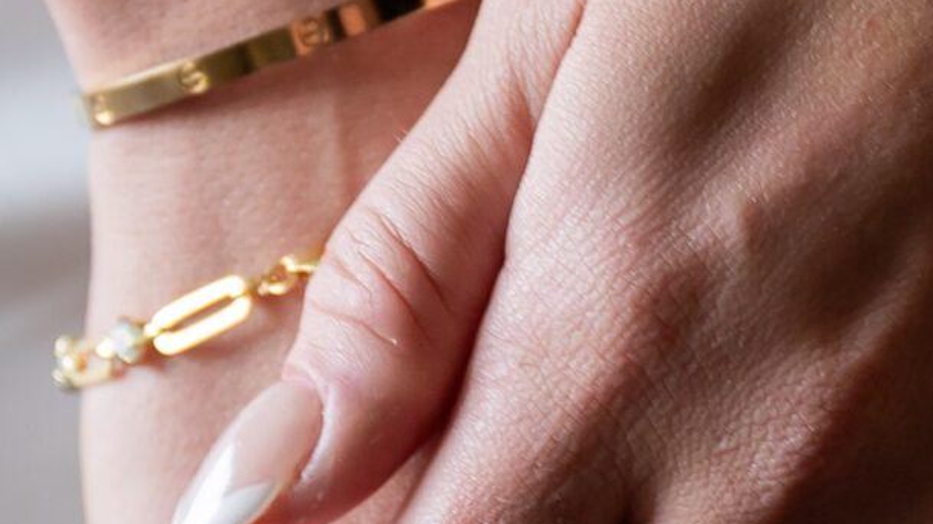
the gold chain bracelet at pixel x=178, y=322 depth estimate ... 18.7 in
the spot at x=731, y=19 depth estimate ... 17.4 in
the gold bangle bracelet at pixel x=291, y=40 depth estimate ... 18.8 in
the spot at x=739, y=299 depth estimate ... 17.3 in
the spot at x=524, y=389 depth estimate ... 17.4 in
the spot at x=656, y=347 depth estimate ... 17.3 in
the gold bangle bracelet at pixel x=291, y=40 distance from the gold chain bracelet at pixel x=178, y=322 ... 1.3 in
